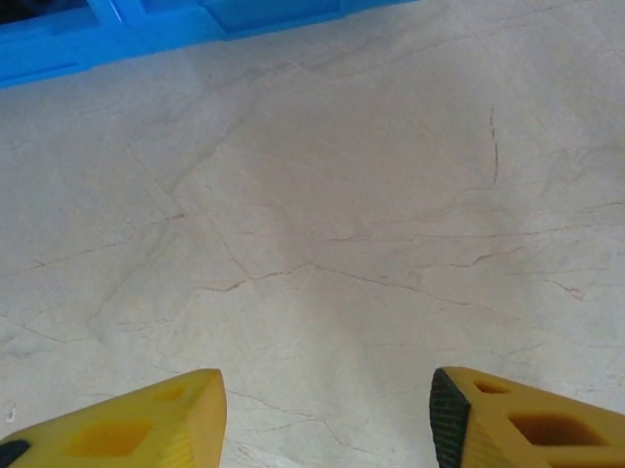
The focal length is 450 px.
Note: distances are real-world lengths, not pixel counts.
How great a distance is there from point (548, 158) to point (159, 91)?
0.235m

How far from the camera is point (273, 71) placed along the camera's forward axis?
27.0cm

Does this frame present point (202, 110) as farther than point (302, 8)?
Yes

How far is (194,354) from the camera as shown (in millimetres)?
261

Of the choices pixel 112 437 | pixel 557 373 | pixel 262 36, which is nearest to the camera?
pixel 112 437

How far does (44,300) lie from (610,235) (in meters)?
0.331

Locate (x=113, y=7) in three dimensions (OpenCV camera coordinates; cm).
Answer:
(-9.8, -11.2, 21.7)

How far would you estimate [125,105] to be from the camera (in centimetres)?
28.3

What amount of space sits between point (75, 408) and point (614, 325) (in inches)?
12.09

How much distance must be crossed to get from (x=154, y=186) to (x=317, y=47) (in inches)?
5.15

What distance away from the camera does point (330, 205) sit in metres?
0.257

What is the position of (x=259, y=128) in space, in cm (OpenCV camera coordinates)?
(-3.2, -6.4, 26.8)

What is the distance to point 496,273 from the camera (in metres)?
0.240

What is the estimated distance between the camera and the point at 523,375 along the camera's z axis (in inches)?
9.18

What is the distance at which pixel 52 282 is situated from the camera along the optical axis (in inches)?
10.99

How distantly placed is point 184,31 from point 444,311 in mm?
207

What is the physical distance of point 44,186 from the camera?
286 mm

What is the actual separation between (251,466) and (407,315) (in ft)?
0.398

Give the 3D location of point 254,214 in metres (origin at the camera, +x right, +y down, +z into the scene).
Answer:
(-0.034, -0.011, 0.264)

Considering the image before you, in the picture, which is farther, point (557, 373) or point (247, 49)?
point (247, 49)

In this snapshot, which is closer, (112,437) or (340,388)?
(112,437)

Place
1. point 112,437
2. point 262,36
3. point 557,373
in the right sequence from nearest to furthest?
point 112,437 < point 557,373 < point 262,36

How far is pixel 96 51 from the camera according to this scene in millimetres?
248
